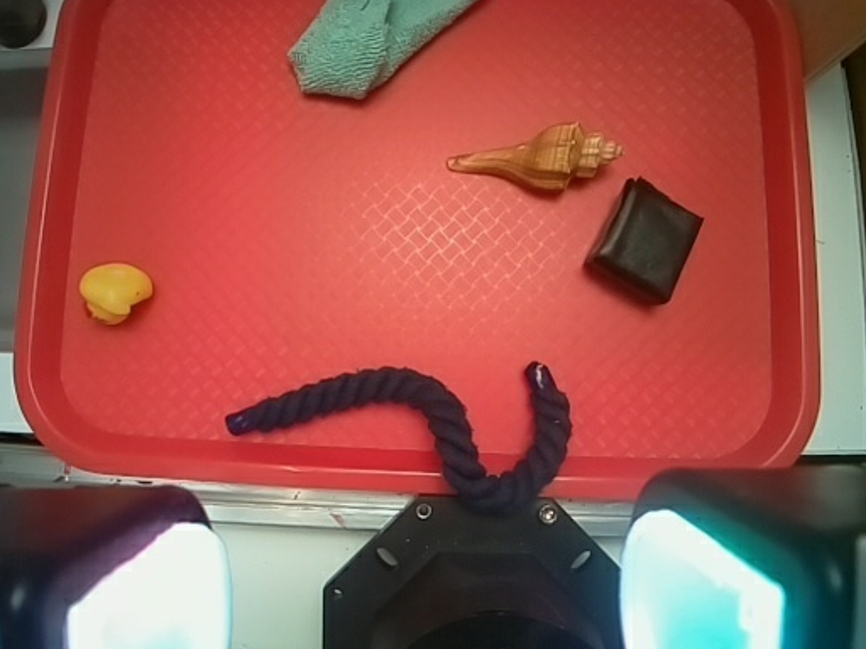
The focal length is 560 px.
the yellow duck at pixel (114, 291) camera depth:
28 cm
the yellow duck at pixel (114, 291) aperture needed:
3 cm
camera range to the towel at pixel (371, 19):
30 cm
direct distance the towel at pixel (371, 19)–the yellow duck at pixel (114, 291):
20 cm
